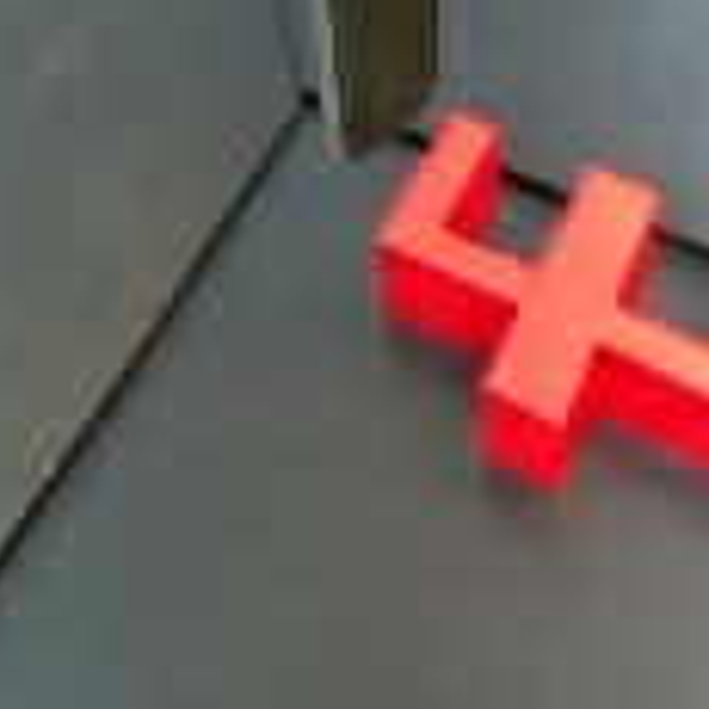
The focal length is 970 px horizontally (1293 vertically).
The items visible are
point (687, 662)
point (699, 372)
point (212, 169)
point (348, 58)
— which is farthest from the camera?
point (212, 169)

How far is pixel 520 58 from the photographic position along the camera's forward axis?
1.405ft

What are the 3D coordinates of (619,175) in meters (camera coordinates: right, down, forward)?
(0.114, -0.058, 0.409)

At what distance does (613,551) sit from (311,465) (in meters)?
0.115

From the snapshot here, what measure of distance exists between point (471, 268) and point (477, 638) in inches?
4.26

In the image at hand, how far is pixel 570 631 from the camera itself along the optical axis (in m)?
0.317

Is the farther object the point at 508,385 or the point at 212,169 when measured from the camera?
the point at 212,169

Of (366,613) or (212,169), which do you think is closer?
(366,613)

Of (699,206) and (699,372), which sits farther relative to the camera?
(699,206)

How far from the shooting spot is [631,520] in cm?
33.7

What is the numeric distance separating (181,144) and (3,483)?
5.18 inches

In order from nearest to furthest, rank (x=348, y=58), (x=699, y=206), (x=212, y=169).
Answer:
(x=348, y=58) → (x=699, y=206) → (x=212, y=169)

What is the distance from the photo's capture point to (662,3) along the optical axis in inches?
15.69

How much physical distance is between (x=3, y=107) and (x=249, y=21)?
0.395 ft

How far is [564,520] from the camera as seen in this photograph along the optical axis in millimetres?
341

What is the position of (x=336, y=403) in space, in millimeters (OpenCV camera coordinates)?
(-6, 15, 382)

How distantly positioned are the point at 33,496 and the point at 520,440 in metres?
0.176

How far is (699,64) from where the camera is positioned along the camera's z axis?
0.392 meters

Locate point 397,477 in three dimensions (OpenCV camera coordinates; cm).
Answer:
(1.7, 3.5, 36.0)

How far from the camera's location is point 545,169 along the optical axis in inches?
16.71

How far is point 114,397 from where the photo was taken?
0.397 metres

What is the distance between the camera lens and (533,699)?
307 mm

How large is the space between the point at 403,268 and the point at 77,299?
0.124 metres
